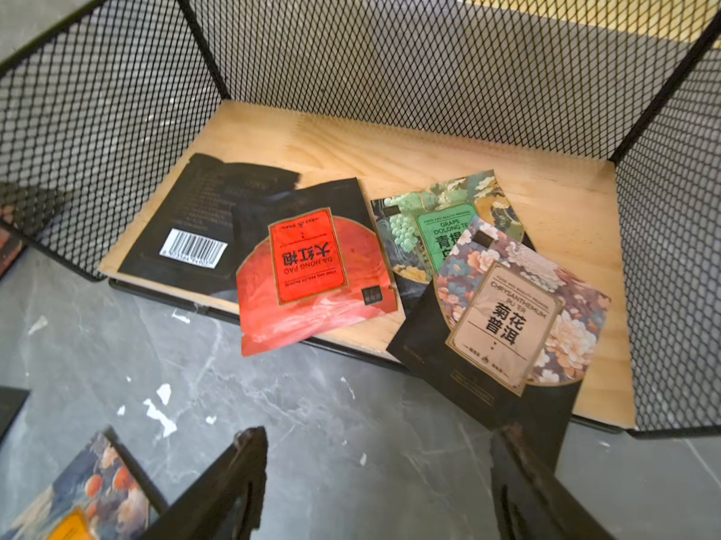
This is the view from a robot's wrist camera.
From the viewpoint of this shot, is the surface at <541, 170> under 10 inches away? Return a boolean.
True
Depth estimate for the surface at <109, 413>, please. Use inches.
6.2 inches.
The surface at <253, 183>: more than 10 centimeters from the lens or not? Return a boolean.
True
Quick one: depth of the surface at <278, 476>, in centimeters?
14.0 centimeters.
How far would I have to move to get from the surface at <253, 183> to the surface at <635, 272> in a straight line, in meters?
0.238 meters.
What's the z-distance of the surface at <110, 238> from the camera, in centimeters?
21.1 centimeters.
